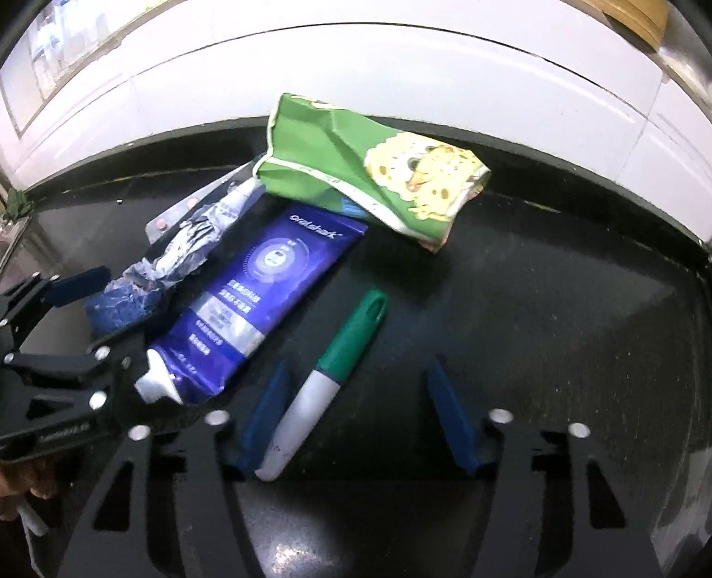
dist point (307,88) to point (578,426) (cm) = 23.9
dist point (289,340) to point (221,480) (cm) = 8.5
dist point (505,224) to point (124,291) (cm) = 23.9
farther object (point (578,426) | point (289,340)) = point (289,340)
farther item, point (221,480) vs point (384,260) = point (384,260)
lens-to-point (307,88) distance (cm) = 16.5
point (124,291) range from camera (cm) = 11.2
point (505,224) camera range (cm) = 17.4
